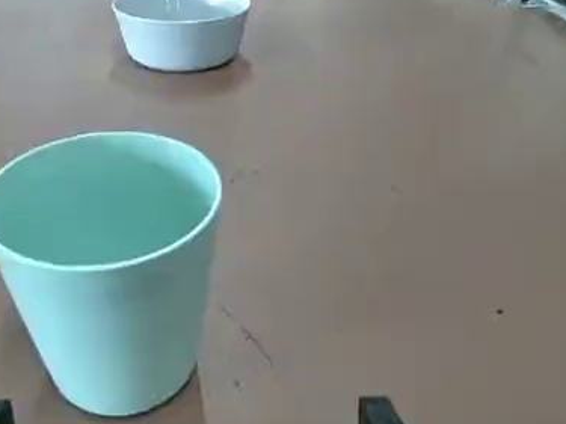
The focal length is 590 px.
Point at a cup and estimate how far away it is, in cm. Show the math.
Location: (95, 222)
Endpoints: (70, 137), (182, 385)
Span in pixels = sqrt((182 - 70)**2 + (385 - 137)**2) = 272 px
Actual span ~ 9.9 cm
Distance = focal length * actual span / span in pixels = 590 * 9.9 / 272 = 21.5 cm
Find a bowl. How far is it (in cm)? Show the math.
Location: (180, 29)
Endpoints: (119, 27), (243, 27)
Span in pixels = 243 - 119 = 124 px
Actual span ~ 10.2 cm
Distance = focal length * actual span / span in pixels = 590 * 10.2 / 124 = 48.5 cm
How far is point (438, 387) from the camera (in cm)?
22.4
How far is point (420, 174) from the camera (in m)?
0.36
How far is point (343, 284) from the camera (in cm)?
27.3
